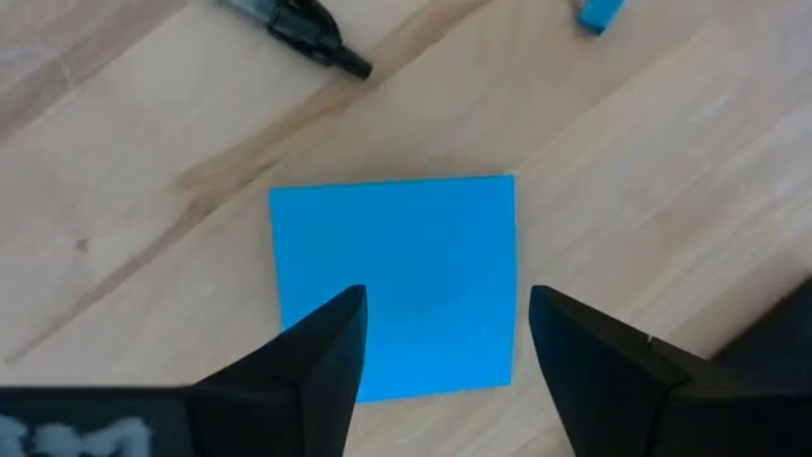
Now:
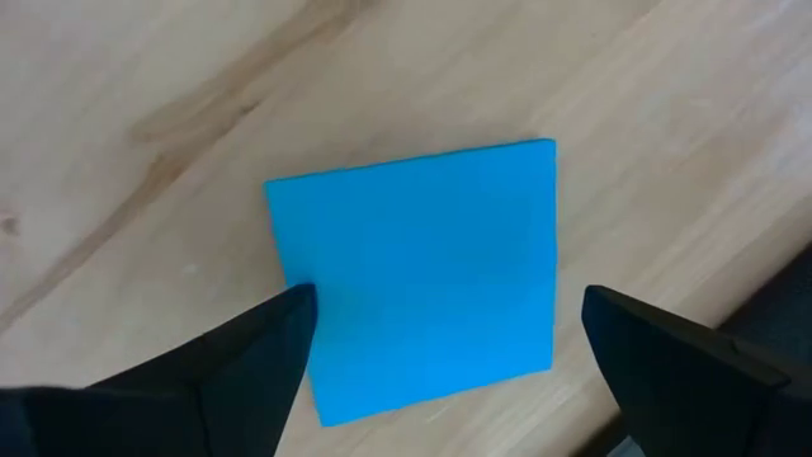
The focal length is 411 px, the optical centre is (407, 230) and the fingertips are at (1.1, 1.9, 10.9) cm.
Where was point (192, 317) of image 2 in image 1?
[209, 327]
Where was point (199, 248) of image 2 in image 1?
[220, 271]
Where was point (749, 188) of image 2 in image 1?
[706, 252]
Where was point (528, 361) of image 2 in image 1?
[489, 373]
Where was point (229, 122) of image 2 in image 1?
[251, 175]
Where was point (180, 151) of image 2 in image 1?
[211, 196]
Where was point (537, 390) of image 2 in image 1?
[503, 423]
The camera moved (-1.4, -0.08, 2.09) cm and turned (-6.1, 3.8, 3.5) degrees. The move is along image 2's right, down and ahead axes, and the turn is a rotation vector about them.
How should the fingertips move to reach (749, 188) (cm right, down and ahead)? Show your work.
Match in image 1: (706, 252)
Lens distortion: small
Without the rotation = (706, 252) rotated by (6.1, -3.8, -3.5) degrees = (666, 191)
Parallax in x = 666 − 749 = -83 px
Pixels from centre = 666 − 407 = 259 px
Depth = (focal length × move right − pixels from centre × move ahead) ÷ parallax = (411 × (-1.4) − 259 × 2.09) ÷ (-83) = (-575.4 − 541.31) ÷ (-83) = -1116.71 ÷ (-83) = 13.5 cm
Right of the camera ≈ 11.4 cm
Down from the camera ≈ -1.4 cm
From the fingertips = (right, down, depth) − fingertips = (11.4, -1.4, 13.5) − (1.1, 1.9, 10.9) = (10.3, -3.3, 2.6) cm
Would closing now pinch that exact spot? no
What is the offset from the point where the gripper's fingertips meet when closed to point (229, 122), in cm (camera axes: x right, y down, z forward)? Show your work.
Match in image 1: (251, 175)
Lens distortion: small
Without the rotation = (251, 175) rotated by (6.1, -3.8, -3.5) degrees = (211, 138)
Parallax in x = 211 − 229 = -18 px
Pixels from centre = 211 − 407 = -196 px
Depth = (focal length × move right − pixels from centre × move ahead) ÷ parallax = (411 × (-1.4) − (-196) × 2.09) ÷ (-18) = (-575.4 − (-409.64)) ÷ (-18) = -165.76 ÷ (-18) = 9.2 cm
Right of the camera = (x − centre x) × depth ÷ focal length = (229 − 407) × 9.2 ÷ 411 = -4.0 cm
Down from the camera = (y − centre y) × depth ÷ focal length = (122 − 230) × 9.2 ÷ 411 = -2.4 cm
From the fingertips = (right, down, depth) − fingertips = (-4.0, -2.4, 9.2) − (1.1, 1.9, 10.9) = (-5.1, -4.3, -1.7) cm
Would closing now pinch that exact spot? no
